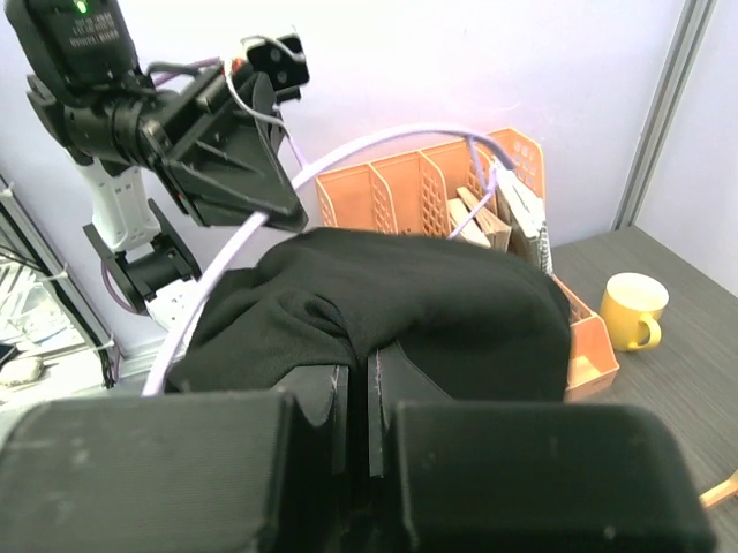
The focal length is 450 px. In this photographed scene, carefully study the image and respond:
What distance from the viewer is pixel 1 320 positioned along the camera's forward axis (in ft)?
2.724

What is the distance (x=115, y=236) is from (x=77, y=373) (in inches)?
14.71

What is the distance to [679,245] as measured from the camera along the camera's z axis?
2.766 feet

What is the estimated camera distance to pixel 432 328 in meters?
0.133

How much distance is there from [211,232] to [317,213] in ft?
0.536

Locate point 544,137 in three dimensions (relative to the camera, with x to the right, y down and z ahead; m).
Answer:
(0.291, -0.231, 0.751)

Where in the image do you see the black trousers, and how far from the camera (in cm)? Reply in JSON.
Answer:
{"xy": [381, 288], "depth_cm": 12.8}

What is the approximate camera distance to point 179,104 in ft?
0.914

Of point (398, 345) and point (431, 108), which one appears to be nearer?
point (398, 345)

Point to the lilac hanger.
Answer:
(346,150)

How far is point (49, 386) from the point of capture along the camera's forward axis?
73.0cm

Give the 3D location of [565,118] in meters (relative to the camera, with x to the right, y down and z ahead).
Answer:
(0.321, -0.261, 0.739)

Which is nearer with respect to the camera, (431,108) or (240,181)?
(240,181)

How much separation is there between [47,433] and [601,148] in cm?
91.8

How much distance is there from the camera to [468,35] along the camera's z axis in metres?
0.609

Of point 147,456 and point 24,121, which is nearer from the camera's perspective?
point 147,456

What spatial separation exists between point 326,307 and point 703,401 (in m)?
0.704

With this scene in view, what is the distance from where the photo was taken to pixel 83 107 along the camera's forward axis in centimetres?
30.8

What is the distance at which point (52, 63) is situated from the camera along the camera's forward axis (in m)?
0.280
